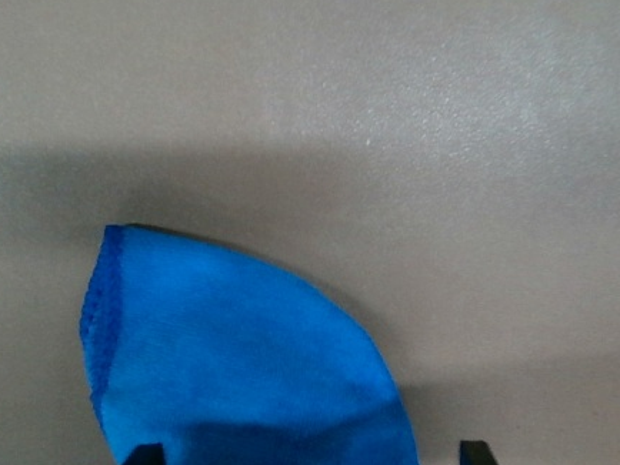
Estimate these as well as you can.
Question: What's the distance between the surface at (450, 121) and the surface at (189, 180)? A rough figure will do. Say it as you would aloud.
Answer: nine centimetres

Question: Quick one: depth of the surface at (370, 141)? A rough figure will do. Say it as you would aloud.
Answer: eighteen centimetres

Question: The surface at (337, 441) and the surface at (462, 227): distance? A rough figure will do. Say it as you would aloud.
Answer: eight centimetres

Question: How much distance separates the camera from the surface at (469, 288)? A rough figure will do. Say it as you would aloud.
Answer: eighteen centimetres

Question: what is distance of the surface at (355, 461) to the camera
A rough figure will do. Say it as you would aloud.
Answer: sixteen centimetres

Question: Report the depth value at the surface at (337, 441). A rough figure will do. Say it as you would aloud.
Answer: sixteen centimetres

Question: What's the camera depth reading for the surface at (189, 180)? A rough figure will do. Say it as you would aloud.
Answer: eighteen centimetres

